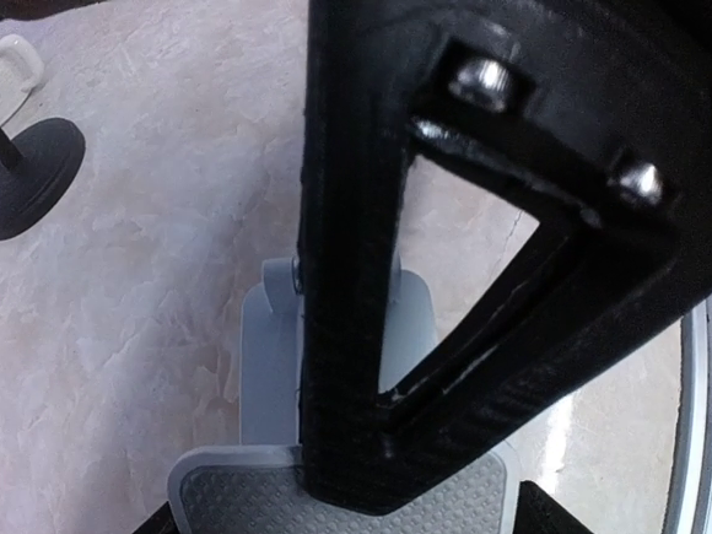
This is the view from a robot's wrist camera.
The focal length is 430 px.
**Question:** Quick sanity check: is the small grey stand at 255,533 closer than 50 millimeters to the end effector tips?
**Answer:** Yep

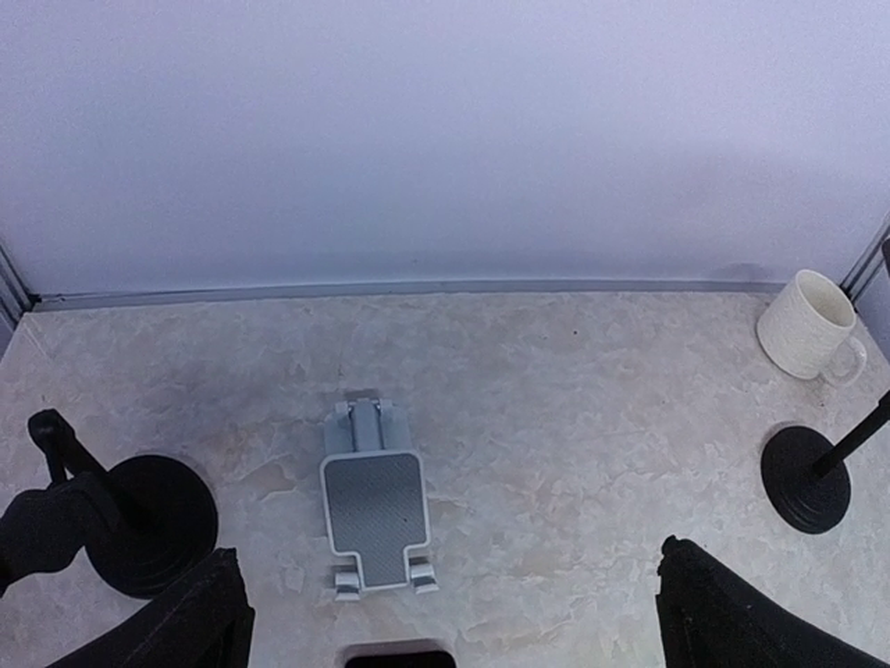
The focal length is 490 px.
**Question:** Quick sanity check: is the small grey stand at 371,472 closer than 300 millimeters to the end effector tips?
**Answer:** Yep

